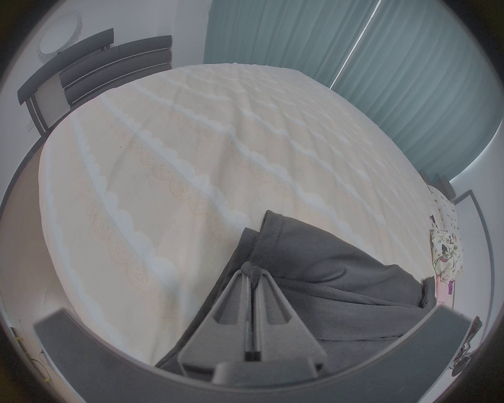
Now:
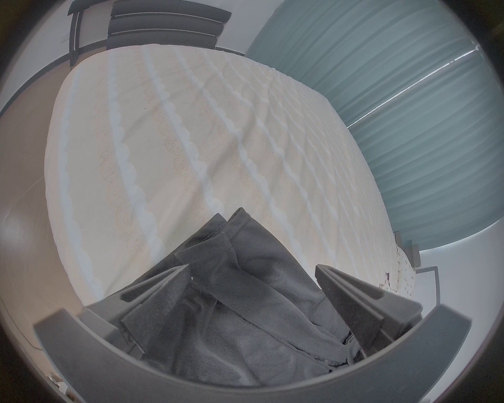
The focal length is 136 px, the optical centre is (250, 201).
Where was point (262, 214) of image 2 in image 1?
[295, 207]
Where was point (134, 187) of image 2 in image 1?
[134, 235]
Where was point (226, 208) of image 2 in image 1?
[252, 217]
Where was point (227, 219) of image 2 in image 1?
[258, 230]
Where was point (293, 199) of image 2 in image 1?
[319, 175]
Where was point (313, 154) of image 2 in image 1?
[314, 123]
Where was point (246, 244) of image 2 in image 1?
[293, 250]
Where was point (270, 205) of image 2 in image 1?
[299, 193]
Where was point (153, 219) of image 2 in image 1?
[170, 265]
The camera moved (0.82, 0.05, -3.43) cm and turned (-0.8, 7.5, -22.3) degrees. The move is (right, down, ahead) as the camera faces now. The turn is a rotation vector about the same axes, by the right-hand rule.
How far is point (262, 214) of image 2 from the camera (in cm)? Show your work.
Same point in image 1: (295, 207)
Lens distortion: small
With the camera's turn undone = (295, 207) rotated by (0.8, -7.5, 22.3) degrees = (271, 218)
Parallax in x = 271 - 262 = 9 px, too small to triangulate
Estimated depth ≈ 18.2 cm
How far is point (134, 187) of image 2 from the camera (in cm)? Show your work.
Same point in image 1: (134, 235)
Lens distortion: too large to triangulate
Estimated depth ≈ 10.9 cm
